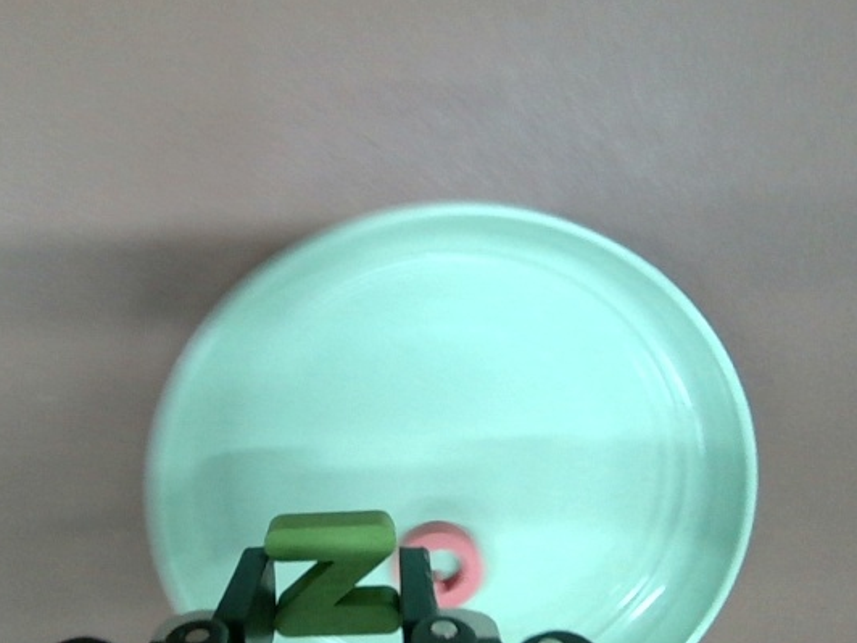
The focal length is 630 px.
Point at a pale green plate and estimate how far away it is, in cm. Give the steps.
Location: (485, 368)
Edges: (170, 382), (756, 470)
Size in pixels = sqrt((756 - 170)^2 + (470 - 382)^2) = 593 px
Physical size: about 18.6 cm
Distance = focal length * physical size / size in pixels = 630 * 18.6 / 593 = 19.8 cm
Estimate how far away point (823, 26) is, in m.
0.19
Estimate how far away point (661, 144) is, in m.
0.20
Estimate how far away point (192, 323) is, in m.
0.21
